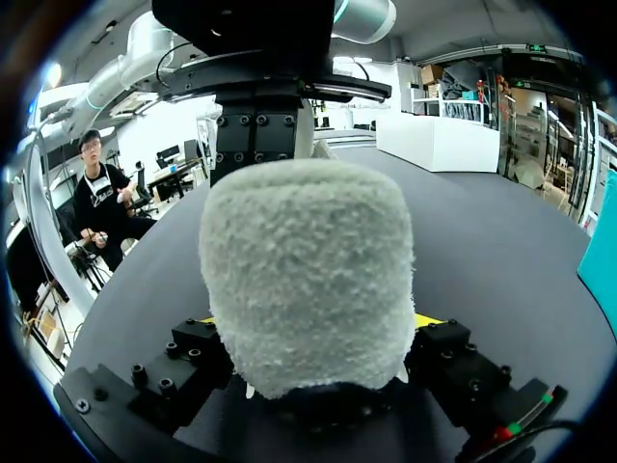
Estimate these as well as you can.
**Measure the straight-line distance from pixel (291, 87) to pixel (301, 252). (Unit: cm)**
Approximately 8.3 centimeters.

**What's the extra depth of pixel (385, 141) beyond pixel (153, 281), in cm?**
Pixel (385, 141) is 46.3 centimeters farther back.

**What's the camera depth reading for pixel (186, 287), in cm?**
Pixel (186, 287) sits about 17.6 centimeters away.

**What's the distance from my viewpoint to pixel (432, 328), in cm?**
It's 7.1 centimeters away.

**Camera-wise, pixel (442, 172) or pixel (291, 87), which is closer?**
Pretty sure it's pixel (291, 87).

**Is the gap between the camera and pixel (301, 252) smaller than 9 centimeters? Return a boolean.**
True

